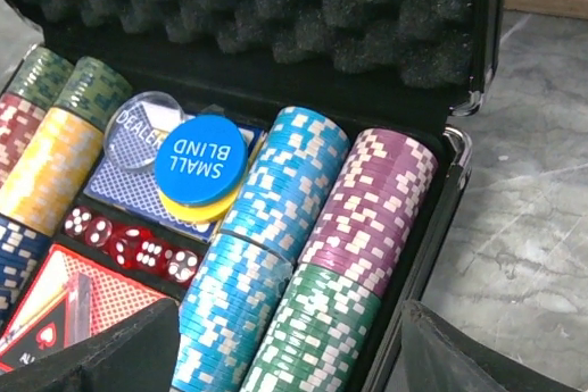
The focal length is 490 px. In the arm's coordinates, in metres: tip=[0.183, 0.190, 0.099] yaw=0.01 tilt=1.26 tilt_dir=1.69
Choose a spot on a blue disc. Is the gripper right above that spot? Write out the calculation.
Blue disc: pixel (203, 157)
Where the gripper would land: (330, 340)
Error right in the picture ≈ -0.065 m
Error up in the picture ≈ 0.095 m
Picture right, in the arm's axes = (cos(yaw), sin(yaw)) = (cos(0.01), sin(0.01)) = (1.000, 0.010)
Picture up, in the arm's axes = (-sin(yaw), cos(yaw)) = (-0.010, 1.000)
Move = error right × picture right + error up × picture up = -0.065 × (1.000, 0.010) + 0.095 × (-0.010, 1.000) = (-0.066, 0.094) m
Target = tip + move = (0.183, 0.190) + (-0.066, 0.094) = (0.117, 0.284) m
Length of the move = √((-0.066)² + 0.094²) = 0.115 m
Lined up (within 0.02 m)? 0.115 ≥ 0.02, so no
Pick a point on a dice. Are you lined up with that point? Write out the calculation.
Dice: pixel (182, 265)
Where the gripper would land: (330, 340)
Error right in the picture ≈ -0.080 m
Error up in the picture ≈ 0.044 m
Picture right, in the arm's axes = (cos(yaw), sin(yaw)) = (cos(0.01), sin(0.01)) = (1.000, 0.010)
Picture up, in the arm's axes = (-sin(yaw), cos(yaw)) = (-0.010, 1.000)
Move = error right × picture right + error up × picture up = -0.080 × (1.000, 0.010) + 0.044 × (-0.010, 1.000) = (-0.080, 0.043) m
Target = tip + move = (0.183, 0.190) + (-0.080, 0.043) = (0.103, 0.233) m
Length of the move = √((-0.080)² + 0.043²) = 0.091 m
Lined up (within 0.02 m)? 0.091 ≥ 0.02, so no
